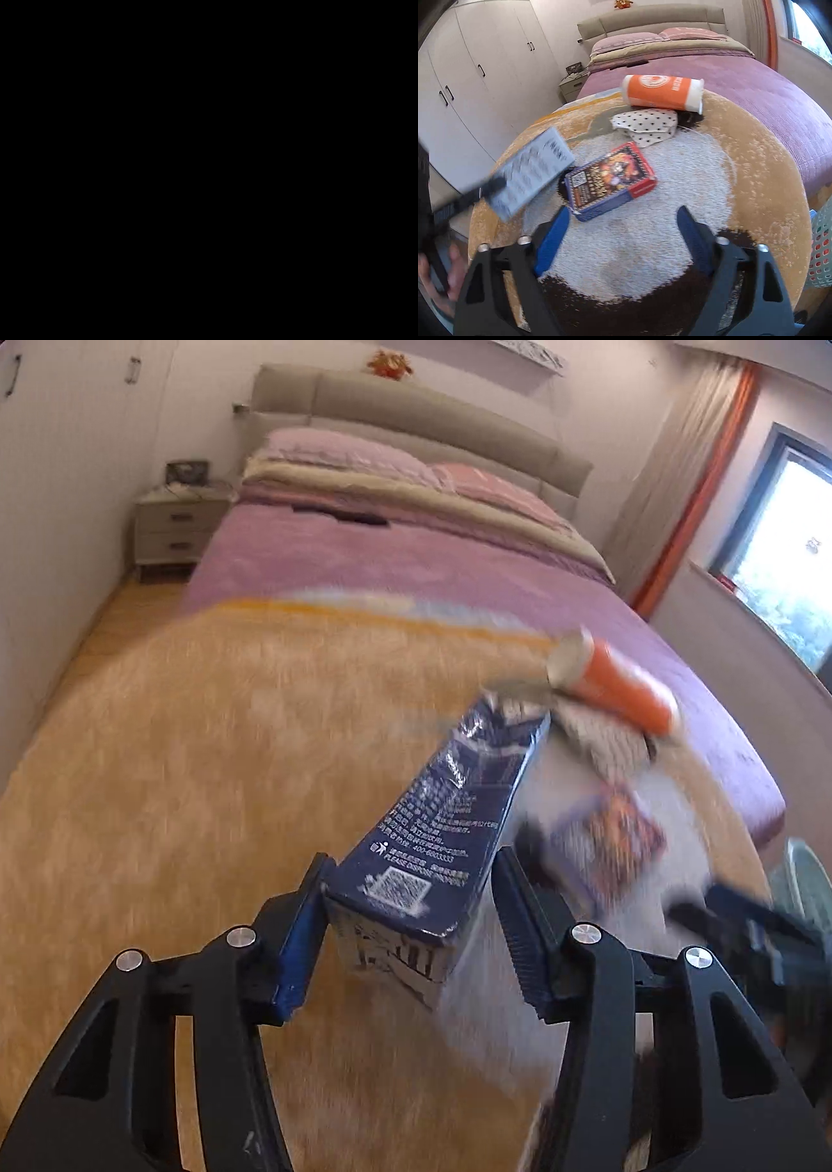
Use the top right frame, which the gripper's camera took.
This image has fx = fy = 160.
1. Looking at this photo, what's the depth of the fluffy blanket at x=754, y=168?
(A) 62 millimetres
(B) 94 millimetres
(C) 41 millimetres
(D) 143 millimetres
(D) 143 millimetres
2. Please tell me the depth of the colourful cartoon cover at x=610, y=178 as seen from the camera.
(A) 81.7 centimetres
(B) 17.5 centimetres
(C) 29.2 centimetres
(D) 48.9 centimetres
(B) 17.5 centimetres
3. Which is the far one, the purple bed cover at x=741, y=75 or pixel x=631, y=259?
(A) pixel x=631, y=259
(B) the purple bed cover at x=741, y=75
(B) the purple bed cover at x=741, y=75
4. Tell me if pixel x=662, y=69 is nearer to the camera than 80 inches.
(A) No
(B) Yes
(B) Yes
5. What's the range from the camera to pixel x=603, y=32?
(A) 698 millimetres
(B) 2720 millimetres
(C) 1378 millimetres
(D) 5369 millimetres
(C) 1378 millimetres
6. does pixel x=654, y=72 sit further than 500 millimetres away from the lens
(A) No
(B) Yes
(B) Yes
